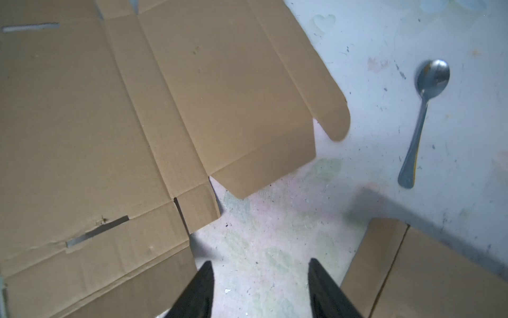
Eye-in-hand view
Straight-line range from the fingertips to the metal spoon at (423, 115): 28 cm.
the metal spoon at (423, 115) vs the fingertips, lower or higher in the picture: Higher.
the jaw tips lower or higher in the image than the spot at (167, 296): Higher.
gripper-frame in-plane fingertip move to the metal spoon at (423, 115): Right 22 cm, up 4 cm.
